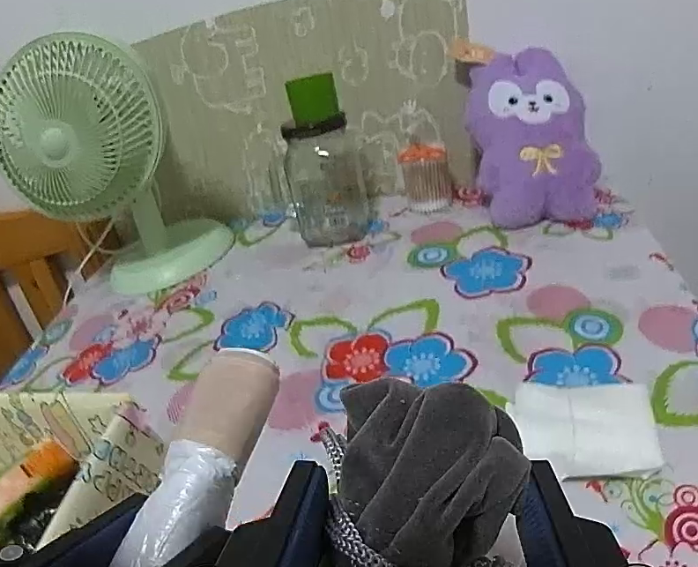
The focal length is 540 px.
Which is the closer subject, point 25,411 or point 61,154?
point 25,411

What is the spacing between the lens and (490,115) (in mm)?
565

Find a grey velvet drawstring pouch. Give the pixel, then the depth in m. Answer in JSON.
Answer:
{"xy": [425, 466], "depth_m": 0.104}

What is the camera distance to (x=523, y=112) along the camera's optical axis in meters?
0.546

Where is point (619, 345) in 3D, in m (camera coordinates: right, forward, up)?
(0.199, 0.365, -0.043)

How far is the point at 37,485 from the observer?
0.270m

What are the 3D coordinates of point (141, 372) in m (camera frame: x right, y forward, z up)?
(-0.194, 0.474, -0.078)

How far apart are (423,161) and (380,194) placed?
0.131m

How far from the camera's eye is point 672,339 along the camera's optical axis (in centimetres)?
35.4

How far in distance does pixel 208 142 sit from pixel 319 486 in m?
0.685

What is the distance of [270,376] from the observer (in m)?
0.157

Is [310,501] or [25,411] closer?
[310,501]

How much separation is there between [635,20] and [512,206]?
31.3 centimetres

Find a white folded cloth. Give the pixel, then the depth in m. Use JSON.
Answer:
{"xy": [589, 428], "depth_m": 0.270}

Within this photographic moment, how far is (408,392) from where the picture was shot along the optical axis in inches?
4.69

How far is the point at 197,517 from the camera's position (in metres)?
0.123

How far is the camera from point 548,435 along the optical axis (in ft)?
0.892

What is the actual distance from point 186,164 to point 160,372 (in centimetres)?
37.6

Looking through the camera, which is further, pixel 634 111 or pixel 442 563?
pixel 634 111
